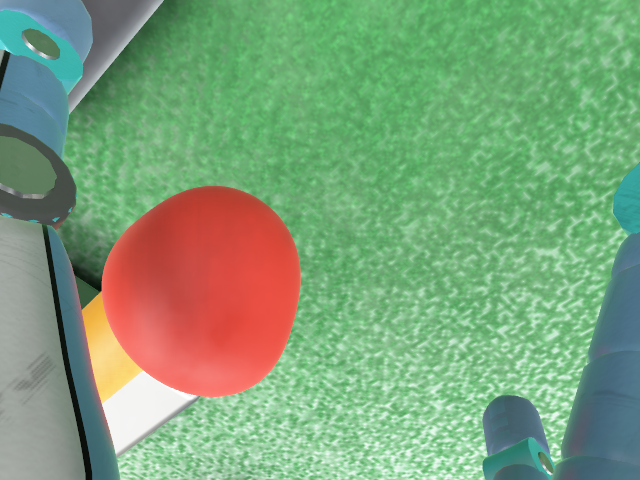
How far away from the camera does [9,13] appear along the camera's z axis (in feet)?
0.26

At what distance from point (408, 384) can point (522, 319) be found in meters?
0.09

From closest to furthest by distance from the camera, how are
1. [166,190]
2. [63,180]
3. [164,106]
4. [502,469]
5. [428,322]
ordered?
1. [63,180]
2. [502,469]
3. [164,106]
4. [166,190]
5. [428,322]

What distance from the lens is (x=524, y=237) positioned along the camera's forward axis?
11.49 inches

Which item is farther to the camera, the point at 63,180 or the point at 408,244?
the point at 408,244

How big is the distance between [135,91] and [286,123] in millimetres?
72

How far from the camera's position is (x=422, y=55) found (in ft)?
0.79

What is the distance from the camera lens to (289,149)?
0.878 feet

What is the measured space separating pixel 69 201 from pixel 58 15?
4.0 centimetres

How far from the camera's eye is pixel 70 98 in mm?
233

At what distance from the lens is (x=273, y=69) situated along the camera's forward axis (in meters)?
0.25

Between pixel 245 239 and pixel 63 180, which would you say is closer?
pixel 63 180

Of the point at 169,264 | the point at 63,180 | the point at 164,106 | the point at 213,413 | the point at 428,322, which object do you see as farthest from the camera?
the point at 213,413

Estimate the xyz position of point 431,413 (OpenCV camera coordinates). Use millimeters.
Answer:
(78, 121, 376)

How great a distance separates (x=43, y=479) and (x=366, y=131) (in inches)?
9.20

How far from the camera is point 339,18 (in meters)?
0.23

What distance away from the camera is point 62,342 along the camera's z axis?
0.05m

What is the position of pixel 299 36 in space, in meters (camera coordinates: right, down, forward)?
(-0.009, -0.090, 0.237)

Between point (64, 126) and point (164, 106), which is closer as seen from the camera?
point (64, 126)

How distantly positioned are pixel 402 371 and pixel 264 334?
25.9 centimetres

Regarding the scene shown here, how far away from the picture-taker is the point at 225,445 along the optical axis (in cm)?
40.4

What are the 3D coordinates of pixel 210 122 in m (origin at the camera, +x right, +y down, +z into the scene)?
(-0.053, -0.057, 0.261)

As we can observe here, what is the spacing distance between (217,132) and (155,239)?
0.17 m
